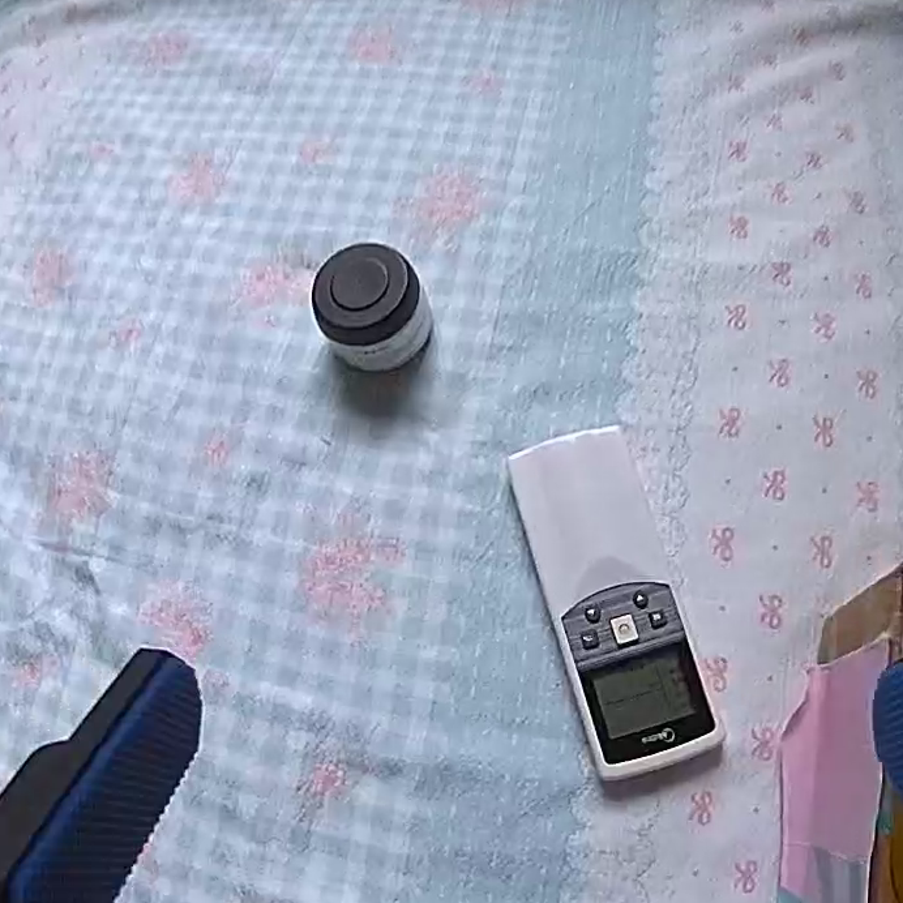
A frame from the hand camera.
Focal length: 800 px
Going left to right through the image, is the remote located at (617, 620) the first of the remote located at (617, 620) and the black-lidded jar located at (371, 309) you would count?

no

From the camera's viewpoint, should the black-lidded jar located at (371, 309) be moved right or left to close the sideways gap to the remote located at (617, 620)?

right

